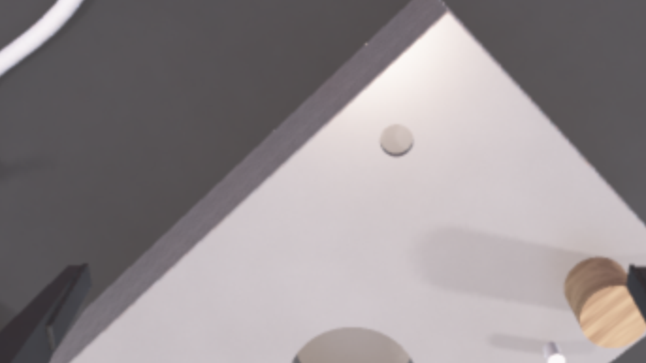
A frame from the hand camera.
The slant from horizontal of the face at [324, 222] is 0°.
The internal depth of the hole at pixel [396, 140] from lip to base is 3 mm.
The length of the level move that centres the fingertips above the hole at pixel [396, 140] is 11 mm.
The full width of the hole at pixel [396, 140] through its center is 9 mm.
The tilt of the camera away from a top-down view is 20°.
